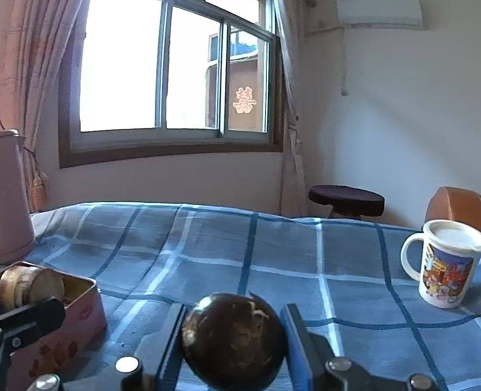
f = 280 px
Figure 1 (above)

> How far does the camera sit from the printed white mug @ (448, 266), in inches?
10.5
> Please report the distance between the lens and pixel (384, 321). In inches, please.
10.3
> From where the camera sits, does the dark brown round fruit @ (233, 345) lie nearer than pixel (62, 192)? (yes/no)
yes
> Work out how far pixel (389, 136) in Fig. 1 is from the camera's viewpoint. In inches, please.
85.4
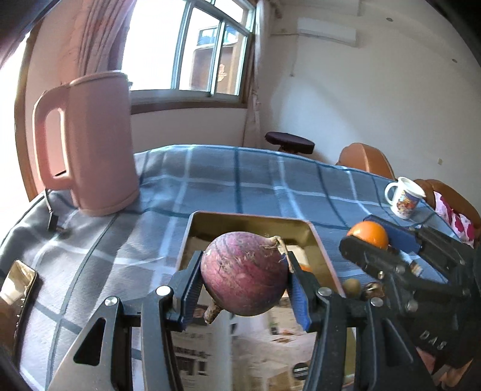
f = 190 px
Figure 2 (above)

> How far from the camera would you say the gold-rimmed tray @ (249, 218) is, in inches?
8.9
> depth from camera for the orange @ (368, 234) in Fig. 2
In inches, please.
4.2
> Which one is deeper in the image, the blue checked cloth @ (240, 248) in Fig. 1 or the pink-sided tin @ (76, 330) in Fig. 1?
blue checked cloth
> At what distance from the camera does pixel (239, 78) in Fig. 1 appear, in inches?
84.3
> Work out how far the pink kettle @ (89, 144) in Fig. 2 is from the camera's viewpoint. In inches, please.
7.5
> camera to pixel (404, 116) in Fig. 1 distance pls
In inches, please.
80.6
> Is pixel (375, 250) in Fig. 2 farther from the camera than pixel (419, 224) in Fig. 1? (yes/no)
no
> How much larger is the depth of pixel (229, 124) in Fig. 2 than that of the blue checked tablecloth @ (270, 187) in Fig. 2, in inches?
63.9
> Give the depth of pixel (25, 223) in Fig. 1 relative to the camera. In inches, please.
15.7
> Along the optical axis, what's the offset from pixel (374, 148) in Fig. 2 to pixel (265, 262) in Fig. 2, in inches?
-45.8
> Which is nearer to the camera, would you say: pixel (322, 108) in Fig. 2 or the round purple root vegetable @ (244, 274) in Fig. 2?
round purple root vegetable @ (244, 274) in Fig. 2
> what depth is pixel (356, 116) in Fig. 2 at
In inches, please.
74.7
